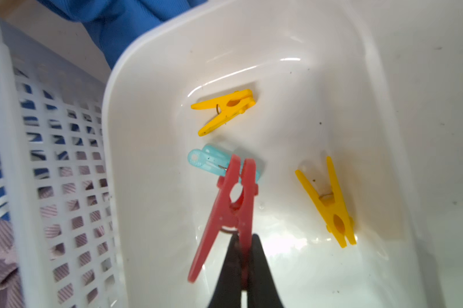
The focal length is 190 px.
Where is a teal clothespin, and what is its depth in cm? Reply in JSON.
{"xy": [205, 159], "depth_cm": 15.5}
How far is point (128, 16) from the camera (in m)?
0.168
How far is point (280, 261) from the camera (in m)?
0.155
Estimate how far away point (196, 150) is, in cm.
16.5
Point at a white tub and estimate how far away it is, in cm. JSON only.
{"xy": [108, 105], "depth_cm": 12.5}
